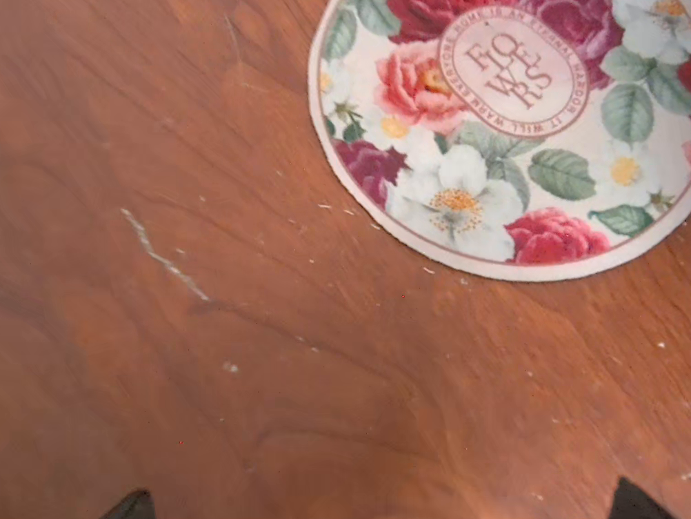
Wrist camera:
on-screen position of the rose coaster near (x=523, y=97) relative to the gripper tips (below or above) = above
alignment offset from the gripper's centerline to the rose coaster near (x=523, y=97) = right by 6.1 cm, up by 4.6 cm
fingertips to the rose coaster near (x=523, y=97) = 16.7 cm
